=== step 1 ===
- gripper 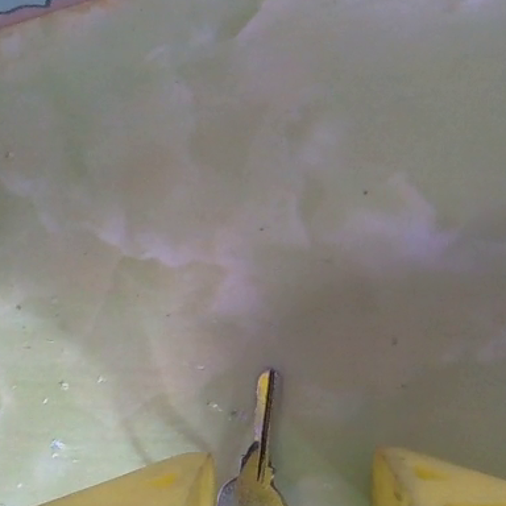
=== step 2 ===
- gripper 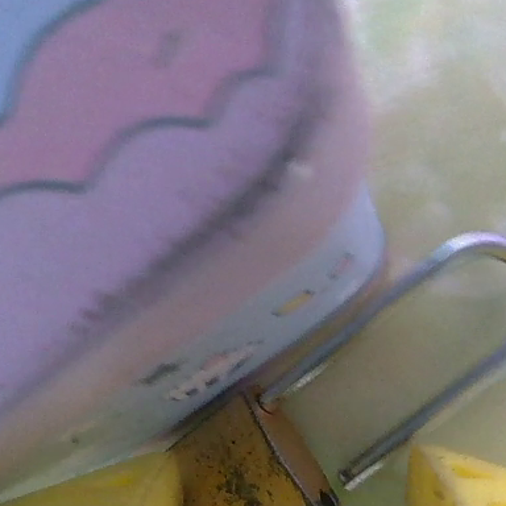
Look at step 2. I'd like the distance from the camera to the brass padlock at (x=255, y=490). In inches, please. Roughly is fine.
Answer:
4
